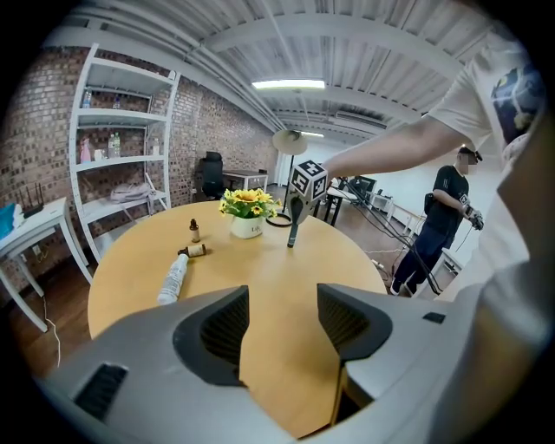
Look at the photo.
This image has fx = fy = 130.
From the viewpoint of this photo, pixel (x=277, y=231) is 22.7 in away.
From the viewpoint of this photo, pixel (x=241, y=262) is 14.4 in away.
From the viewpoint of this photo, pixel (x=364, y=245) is 86.2 in away.
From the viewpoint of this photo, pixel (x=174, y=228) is 17.4 in away.
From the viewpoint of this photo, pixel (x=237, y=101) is 94.6 in away.
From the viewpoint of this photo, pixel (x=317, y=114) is 129.3 in away.
